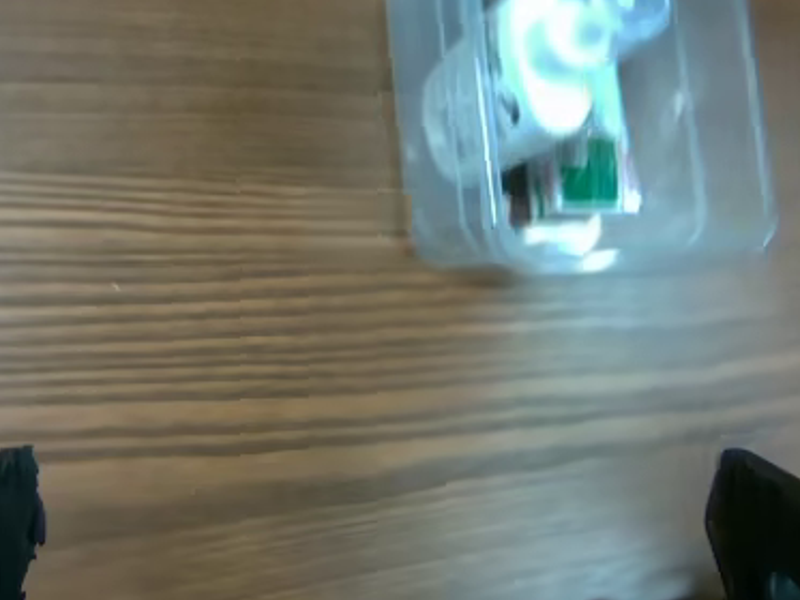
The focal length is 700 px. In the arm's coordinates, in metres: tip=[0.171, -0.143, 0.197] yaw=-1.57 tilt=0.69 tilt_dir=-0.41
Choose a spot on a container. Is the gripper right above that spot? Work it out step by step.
Container: pixel (674, 88)
Going straight down, the gripper lands at: (214, 398)
Offset right in the image ≈ 0.200 m
Offset up in the image ≈ 0.145 m
Image right, in the arm's axes = (cos(yaw), sin(yaw)) = (cos(-1.57), sin(-1.57)) = (0.001, -1.000)
Image up, in the arm's axes = (-sin(yaw), cos(yaw)) = (1.000, 0.001)
Move = offset right * image right + offset up * image up = 0.200 * (0.001, -1.000) + 0.145 * (1.000, 0.001) = (0.145, -0.200) m
New position = tip + move = (0.171, -0.143) + (0.145, -0.200) = (0.316, -0.343) m
Distance to move = sqrt(0.145^2 + (-0.200)^2) = 0.247 m
Lined up (within 0.02 m)? 0.247 >= 0.02, so no
